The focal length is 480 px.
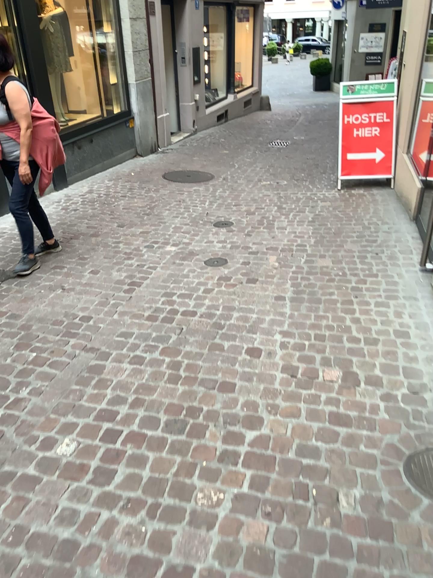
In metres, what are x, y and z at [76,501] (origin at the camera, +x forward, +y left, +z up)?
(1.77, 0.51, -0.80)

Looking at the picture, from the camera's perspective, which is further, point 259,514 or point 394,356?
point 394,356

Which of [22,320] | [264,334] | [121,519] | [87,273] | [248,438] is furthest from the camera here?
[87,273]

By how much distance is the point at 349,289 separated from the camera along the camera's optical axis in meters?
3.27

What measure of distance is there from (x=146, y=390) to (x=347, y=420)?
3.14ft

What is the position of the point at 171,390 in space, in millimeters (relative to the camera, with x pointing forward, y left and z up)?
(2363, 217, -530)

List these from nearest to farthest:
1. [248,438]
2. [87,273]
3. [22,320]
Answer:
[248,438], [22,320], [87,273]

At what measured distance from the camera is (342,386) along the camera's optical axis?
7.71 feet

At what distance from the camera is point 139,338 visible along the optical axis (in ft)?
9.20

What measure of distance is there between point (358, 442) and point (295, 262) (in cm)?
191

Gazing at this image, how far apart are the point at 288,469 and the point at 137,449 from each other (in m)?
0.63

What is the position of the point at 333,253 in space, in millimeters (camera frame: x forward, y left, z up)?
(3838, -945, 238)

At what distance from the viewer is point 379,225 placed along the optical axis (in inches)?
169

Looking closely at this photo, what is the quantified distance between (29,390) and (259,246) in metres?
2.29

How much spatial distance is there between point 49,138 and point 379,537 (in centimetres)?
318

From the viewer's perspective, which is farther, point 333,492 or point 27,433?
point 27,433

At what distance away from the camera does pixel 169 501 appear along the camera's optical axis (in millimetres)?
1759

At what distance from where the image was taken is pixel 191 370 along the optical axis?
2514 millimetres

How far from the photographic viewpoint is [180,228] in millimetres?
4527

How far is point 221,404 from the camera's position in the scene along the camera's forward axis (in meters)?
2.26

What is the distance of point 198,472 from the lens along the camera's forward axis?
6.19 ft

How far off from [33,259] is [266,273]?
1.85 m

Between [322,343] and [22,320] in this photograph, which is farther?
[22,320]
